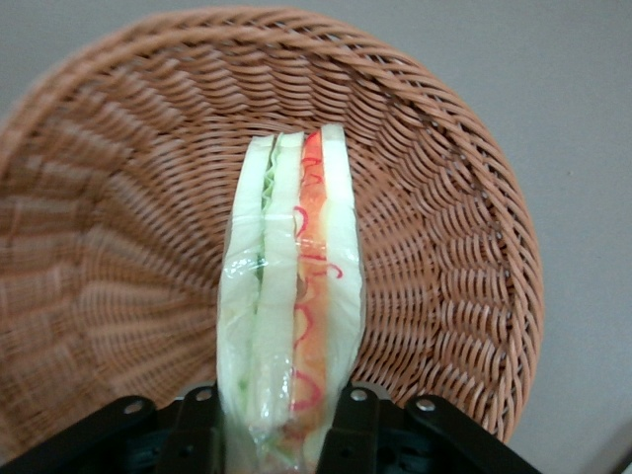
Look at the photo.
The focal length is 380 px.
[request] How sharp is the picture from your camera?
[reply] It is somewhat soft and slightly blurry, though the main shapes are still clear.
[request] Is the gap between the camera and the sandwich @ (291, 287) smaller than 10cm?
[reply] nope
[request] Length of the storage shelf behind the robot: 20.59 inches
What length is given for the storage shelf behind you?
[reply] The storage shelf's length is given as 20.59 inches.
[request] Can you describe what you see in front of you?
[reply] I see a packaged sandwich held between the dark jaws of my gripper, with white bread and green and orange-red fillings. Behind it is a round, brown woven basket. The basket rests on a plain grey surface.
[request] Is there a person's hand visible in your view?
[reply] No, there is no person's hand in view.
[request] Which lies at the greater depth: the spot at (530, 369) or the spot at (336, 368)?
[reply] I think the spot at (530, 369).
